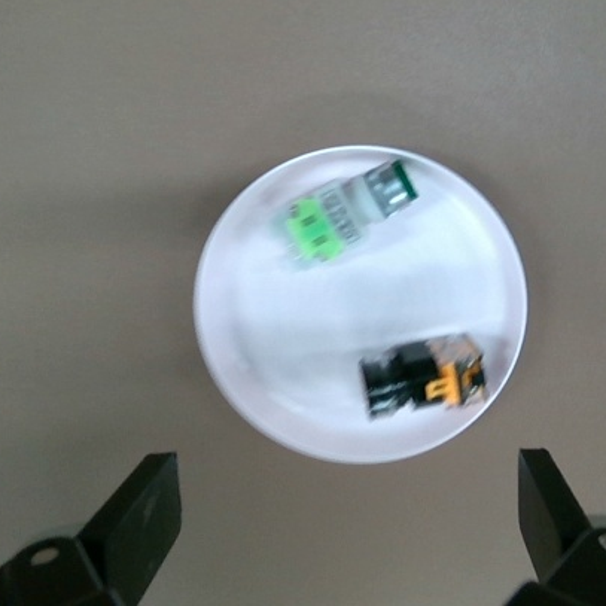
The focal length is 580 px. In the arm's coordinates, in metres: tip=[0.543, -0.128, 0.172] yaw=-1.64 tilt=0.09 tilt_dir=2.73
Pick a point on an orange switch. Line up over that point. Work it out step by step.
Orange switch: at (423, 377)
Spot straight below the gripper: (373, 292)
Error right in the picture ≈ 0.028 m
Error up in the picture ≈ -0.037 m
Picture right, in the arm's axes = (cos(yaw), sin(yaw)) = (cos(-1.64), sin(-1.64)) = (-0.069, -0.998)
Picture up, in the arm's axes = (-sin(yaw), cos(yaw)) = (0.998, -0.069)
Move = error right × picture right + error up × picture up = 0.028 × (-0.069, -0.998) + (-0.037) × (0.998, -0.069) = (-0.039, -0.025) m
Goal = tip + move = (0.543, -0.128) + (-0.039, -0.025) = (0.504, -0.153) m
Length of the move = √((-0.039)² + (-0.025)²) = 0.046 m
Lined up to begin with (within 0.02 m)? 0.046 ≥ 0.02, so no
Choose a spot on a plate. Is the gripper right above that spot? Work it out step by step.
Plate: at (265, 340)
Spot straight below the gripper: (373, 292)
Error right in the picture ≈ -0.065 m
Error up in the picture ≈ -0.029 m
Picture right, in the arm's axes = (cos(yaw), sin(yaw)) = (cos(-1.64), sin(-1.64)) = (-0.069, -0.998)
Picture up, in the arm's axes = (-sin(yaw), cos(yaw)) = (0.998, -0.069)
Move = error right × picture right + error up × picture up = -0.065 × (-0.069, -0.998) + (-0.029) × (0.998, -0.069) = (-0.024, 0.067) m
Goal = tip + move = (0.543, -0.128) + (-0.024, 0.067) = (0.519, -0.061) m
Length of the move = √((-0.024)² + 0.067²) = 0.071 m
Lined up (within 0.02 m)? 0.071 ≥ 0.02, so no
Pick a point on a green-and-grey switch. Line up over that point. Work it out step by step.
Green-and-grey switch: at (340, 210)
Spot straight below the gripper: (373, 292)
Error right in the picture ≈ -0.016 m
Error up in the picture ≈ 0.053 m
Picture right, in the arm's axes = (cos(yaw), sin(yaw)) = (cos(-1.64), sin(-1.64)) = (-0.069, -0.998)
Picture up, in the arm's axes = (-sin(yaw), cos(yaw)) = (0.998, -0.069)
Move = error right × picture right + error up × picture up = -0.016 × (-0.069, -0.998) + 0.053 × (0.998, -0.069) = (0.054, 0.012) m
Goal = tip + move = (0.543, -0.128) + (0.054, 0.012) = (0.597, -0.116) m
Length of the move = √(0.054² + 0.012²) = 0.055 m
Lined up to begin with (within 0.02 m)? 0.055 ≥ 0.02, so no
